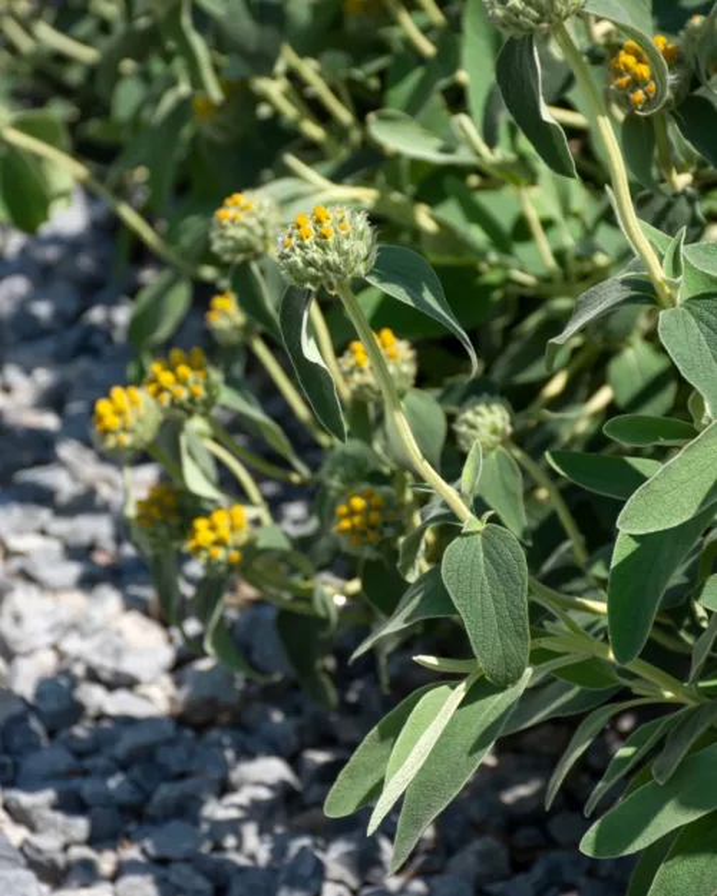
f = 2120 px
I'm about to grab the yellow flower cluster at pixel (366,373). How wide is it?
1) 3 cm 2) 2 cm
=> 1) 3 cm
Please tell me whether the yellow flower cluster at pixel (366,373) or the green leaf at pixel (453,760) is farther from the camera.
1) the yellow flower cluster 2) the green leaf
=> 1) the yellow flower cluster
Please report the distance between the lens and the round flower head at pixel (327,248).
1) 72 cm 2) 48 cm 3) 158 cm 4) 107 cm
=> 1) 72 cm
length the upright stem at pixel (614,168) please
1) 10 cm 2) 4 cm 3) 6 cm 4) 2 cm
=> 1) 10 cm
